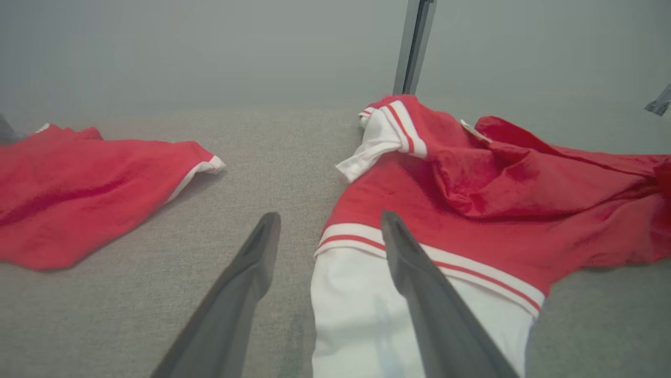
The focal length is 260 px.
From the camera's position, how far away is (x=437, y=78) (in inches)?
27.38

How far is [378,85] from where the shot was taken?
673 mm

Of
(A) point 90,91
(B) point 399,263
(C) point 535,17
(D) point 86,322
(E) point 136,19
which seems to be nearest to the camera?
(B) point 399,263

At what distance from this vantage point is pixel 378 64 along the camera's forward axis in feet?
2.095

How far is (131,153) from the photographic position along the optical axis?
209 millimetres

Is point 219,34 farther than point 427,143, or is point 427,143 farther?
point 219,34

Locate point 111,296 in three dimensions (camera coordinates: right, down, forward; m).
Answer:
(-0.142, 0.060, 0.156)

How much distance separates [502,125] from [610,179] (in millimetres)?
104

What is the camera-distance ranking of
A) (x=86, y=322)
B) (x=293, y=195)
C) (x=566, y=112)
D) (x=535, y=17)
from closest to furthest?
1. (x=86, y=322)
2. (x=293, y=195)
3. (x=566, y=112)
4. (x=535, y=17)

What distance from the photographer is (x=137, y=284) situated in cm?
16.2

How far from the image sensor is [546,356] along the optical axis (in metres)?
0.146

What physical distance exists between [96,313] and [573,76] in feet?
3.749

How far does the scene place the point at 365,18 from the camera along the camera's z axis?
564 millimetres

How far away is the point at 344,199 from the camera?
0.592 feet

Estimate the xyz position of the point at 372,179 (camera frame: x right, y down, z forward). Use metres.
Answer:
(0.026, -0.016, 0.184)

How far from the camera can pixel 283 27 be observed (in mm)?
543

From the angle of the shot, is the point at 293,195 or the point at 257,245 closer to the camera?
the point at 257,245

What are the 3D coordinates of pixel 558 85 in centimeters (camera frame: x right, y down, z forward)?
(67.6, -35.5, 75.9)

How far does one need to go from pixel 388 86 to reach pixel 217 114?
49.1 centimetres

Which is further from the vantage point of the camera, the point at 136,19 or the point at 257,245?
the point at 136,19

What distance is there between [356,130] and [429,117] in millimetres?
126

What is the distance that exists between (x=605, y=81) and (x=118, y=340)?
125.5 cm

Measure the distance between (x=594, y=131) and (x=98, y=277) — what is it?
1.936 feet
